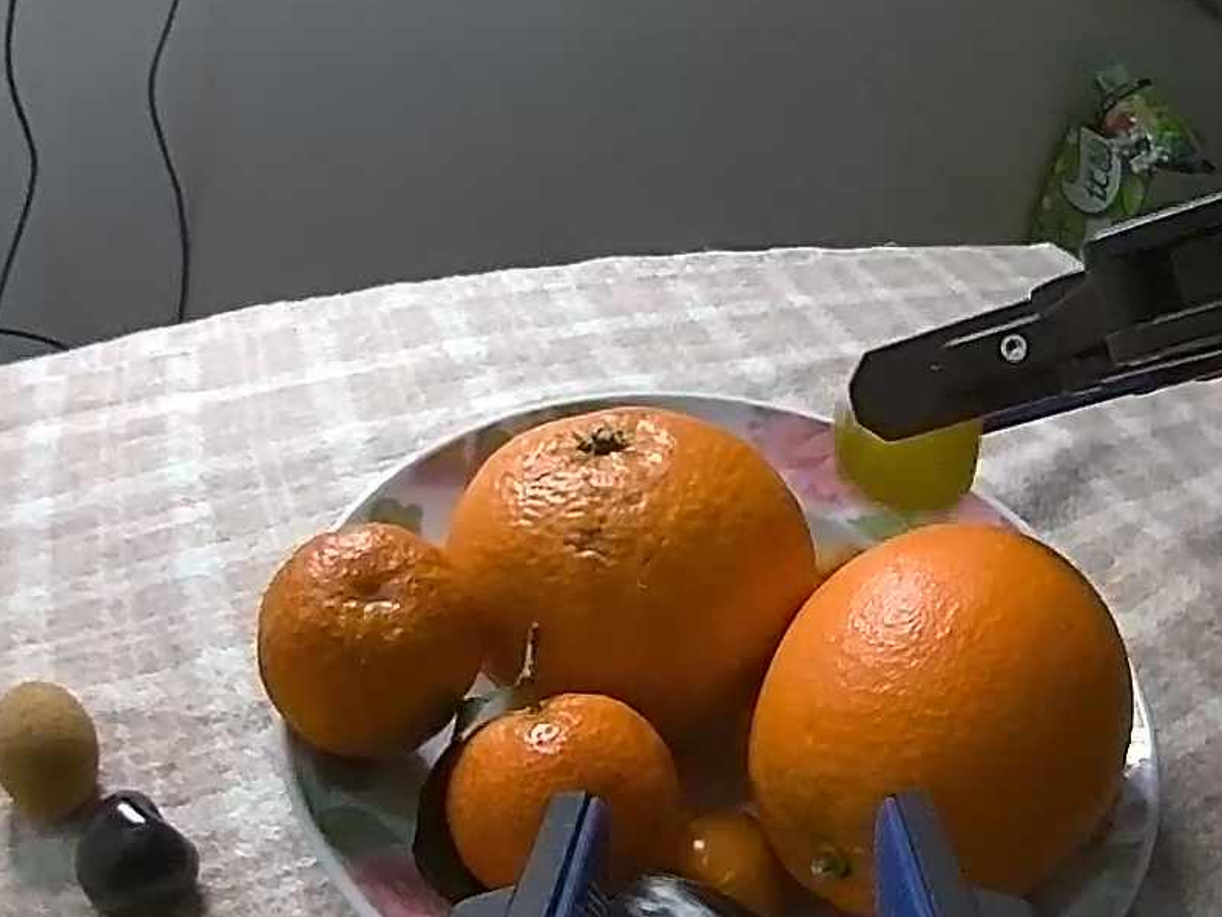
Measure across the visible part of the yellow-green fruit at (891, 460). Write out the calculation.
Real size ≈ 2.9 cm
Opposite edges: (834, 454), (975, 470)
Size in the image = √((975 − 834)² + (470 − 454)²) = 142 px
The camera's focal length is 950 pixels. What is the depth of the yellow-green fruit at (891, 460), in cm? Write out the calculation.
Distance from the camera = focal length × real size ÷ size in the image = 950 × 2.9 ÷ 142 = 19.4 cm
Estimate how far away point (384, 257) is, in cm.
59.8
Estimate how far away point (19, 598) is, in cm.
19.3
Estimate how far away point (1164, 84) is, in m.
0.88
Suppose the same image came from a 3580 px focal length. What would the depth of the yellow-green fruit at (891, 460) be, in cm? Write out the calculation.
Distance from the camera = focal length × real size ÷ size in the image = 3580 × 2.9 ÷ 142 = 73.1 cm
